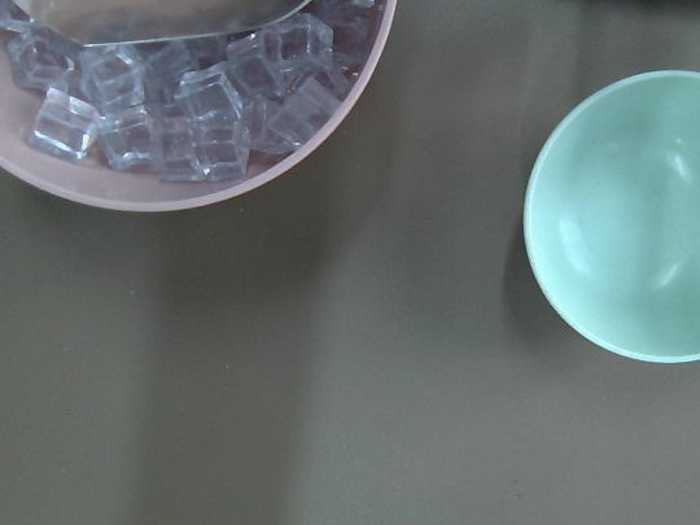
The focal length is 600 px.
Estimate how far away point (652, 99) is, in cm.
28.9
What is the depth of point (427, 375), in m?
0.337
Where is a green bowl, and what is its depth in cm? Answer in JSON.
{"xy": [669, 202], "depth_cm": 32.6}
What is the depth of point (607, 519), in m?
0.342
